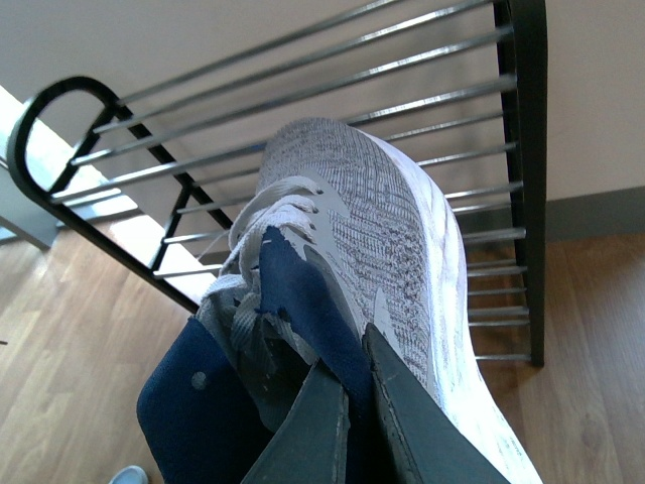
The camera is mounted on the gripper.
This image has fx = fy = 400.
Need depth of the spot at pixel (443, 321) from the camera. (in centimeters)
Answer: 13.8 centimeters
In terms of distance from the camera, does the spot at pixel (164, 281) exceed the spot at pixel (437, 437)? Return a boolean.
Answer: True
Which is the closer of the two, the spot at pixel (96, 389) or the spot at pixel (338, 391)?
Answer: The spot at pixel (338, 391)
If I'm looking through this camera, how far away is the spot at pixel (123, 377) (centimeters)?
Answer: 102.7 centimeters
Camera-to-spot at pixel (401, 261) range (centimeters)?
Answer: 13.5 centimeters
